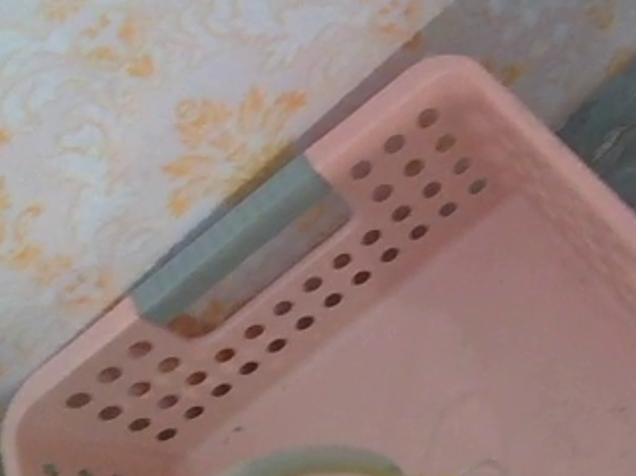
Prompt: How far does the point at (175, 12) lie from the point of view of this shot?
Response: Looks like 229 millimeters.

Prompt: Roughly how far is the point at (258, 312) from the point at (175, 12) in the actual scene?
Response: Approximately 120 millimeters.

Prompt: Range to the point at (30, 314)?
Response: It's about 278 millimeters away.

Prompt: Guess how far the point at (458, 415) is from the lens.
Response: 287 millimeters or so.

